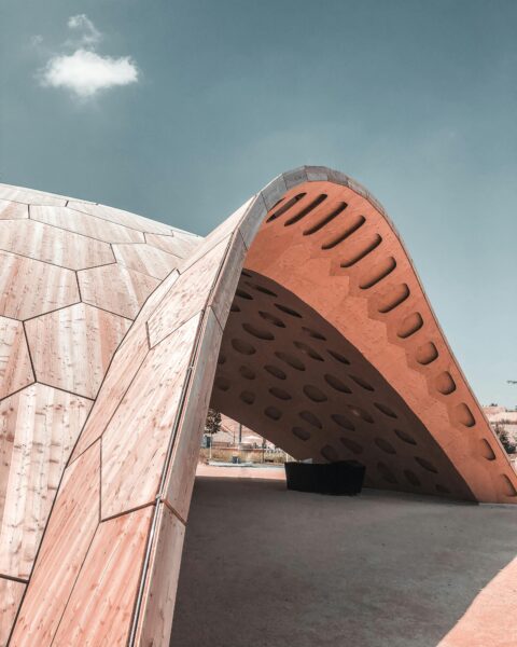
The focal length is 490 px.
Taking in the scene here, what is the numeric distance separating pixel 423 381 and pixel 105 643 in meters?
9.67

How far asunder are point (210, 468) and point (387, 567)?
546 inches

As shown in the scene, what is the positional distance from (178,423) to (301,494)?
11.0 meters

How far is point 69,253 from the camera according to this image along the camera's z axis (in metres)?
6.01

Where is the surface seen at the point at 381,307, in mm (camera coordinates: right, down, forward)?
(2478, -314, 9758)

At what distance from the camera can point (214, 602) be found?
4723mm

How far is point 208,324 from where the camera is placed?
118 inches

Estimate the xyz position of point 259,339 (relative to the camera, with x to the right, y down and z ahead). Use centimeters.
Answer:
(1, 41, 1265)

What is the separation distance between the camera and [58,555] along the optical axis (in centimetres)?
274

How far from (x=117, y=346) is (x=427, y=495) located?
11446mm

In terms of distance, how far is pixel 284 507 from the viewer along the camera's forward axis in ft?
33.5

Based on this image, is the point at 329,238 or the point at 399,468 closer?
the point at 329,238

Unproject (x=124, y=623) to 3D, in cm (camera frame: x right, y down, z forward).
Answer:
(-47, 106, 172)

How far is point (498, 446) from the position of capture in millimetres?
11219

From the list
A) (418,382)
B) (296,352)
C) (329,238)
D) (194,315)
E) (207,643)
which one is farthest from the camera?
(296,352)

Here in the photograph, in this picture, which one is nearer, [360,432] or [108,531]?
[108,531]

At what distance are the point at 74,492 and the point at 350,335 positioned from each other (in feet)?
25.4

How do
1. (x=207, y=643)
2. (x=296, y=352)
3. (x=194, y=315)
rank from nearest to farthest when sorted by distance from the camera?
(x=194, y=315) → (x=207, y=643) → (x=296, y=352)

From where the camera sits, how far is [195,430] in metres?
2.50

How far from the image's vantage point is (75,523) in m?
2.79

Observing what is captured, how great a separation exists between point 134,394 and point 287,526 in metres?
5.86

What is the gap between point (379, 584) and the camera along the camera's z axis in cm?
532

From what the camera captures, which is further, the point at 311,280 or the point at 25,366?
the point at 311,280
